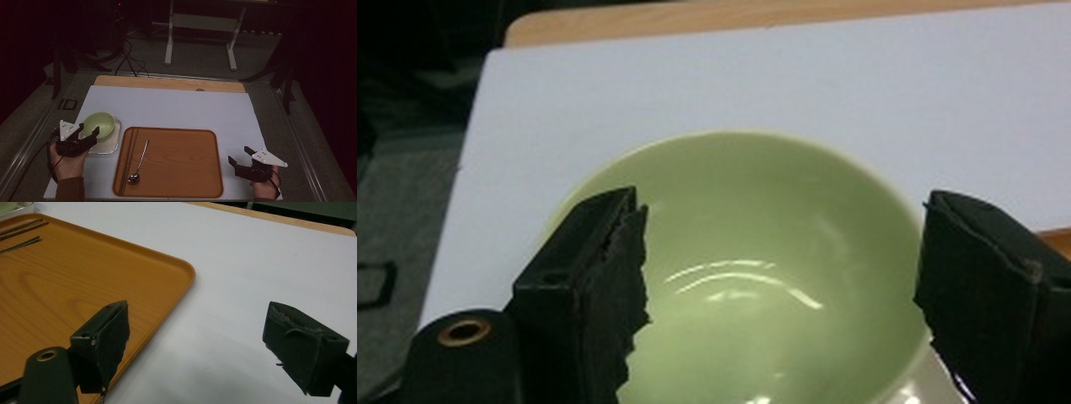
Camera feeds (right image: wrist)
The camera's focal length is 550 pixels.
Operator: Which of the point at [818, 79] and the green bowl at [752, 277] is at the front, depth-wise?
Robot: green bowl at [752, 277]
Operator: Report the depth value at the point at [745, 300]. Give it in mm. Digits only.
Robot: 225
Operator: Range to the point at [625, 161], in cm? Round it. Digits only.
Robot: 20
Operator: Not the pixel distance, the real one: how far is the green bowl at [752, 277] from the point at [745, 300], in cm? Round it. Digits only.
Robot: 1
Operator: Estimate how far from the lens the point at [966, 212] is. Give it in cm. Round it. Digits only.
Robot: 9
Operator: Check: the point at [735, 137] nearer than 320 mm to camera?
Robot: yes
